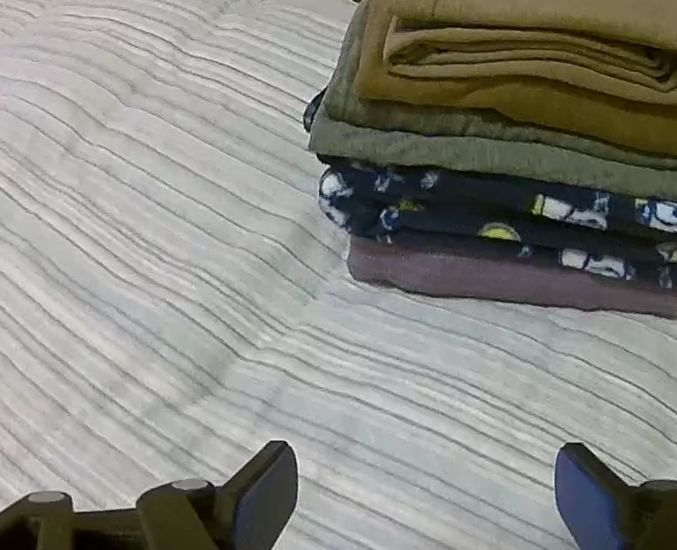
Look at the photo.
Tell me which of the surface at 597,85 and the surface at 85,341 sits nearer to the lens.
Answer:
That would be the surface at 597,85.
Tell me which of the surface at 546,413 and the surface at 128,186 sits nearer to the lens.
Answer:
That would be the surface at 546,413.
Tell me which of the surface at 265,369 and the surface at 503,57 sits nearer to the lens.
Answer:
That would be the surface at 503,57.
The surface at 265,369 from the surface at 597,85, distance?
Answer:
Approximately 11.7 in.
Could you tell me how far apart the surface at 65,348 and the surface at 503,57 really are?
Answer:
That's roughly 15.4 in.
How far away from the viewer does the surface at 65,348 sit?
Answer:
About 19.4 in from the camera.
